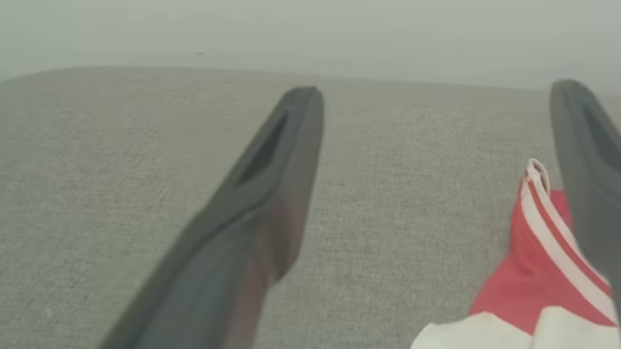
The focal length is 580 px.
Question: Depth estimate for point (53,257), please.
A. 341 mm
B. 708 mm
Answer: A. 341 mm

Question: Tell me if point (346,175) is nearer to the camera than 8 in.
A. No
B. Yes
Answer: A. No

